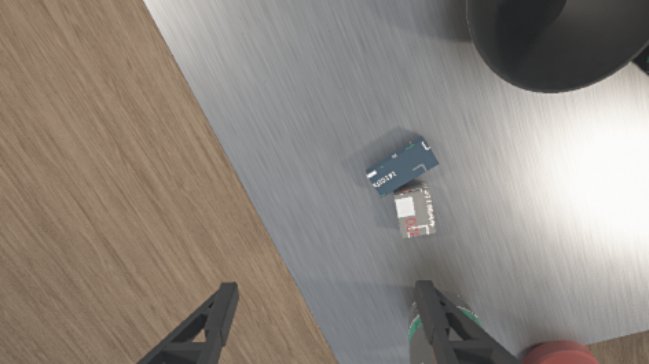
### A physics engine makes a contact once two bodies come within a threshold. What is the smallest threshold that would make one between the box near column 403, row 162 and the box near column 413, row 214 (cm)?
0.5

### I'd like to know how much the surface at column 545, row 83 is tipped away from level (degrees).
69

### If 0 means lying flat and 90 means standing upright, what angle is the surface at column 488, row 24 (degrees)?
51

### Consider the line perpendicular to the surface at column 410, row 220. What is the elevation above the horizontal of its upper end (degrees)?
90

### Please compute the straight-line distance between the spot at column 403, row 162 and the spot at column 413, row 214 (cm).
6.1

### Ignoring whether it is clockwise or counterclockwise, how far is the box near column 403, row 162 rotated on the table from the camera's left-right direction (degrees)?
35

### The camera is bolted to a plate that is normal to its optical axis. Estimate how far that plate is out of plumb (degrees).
70

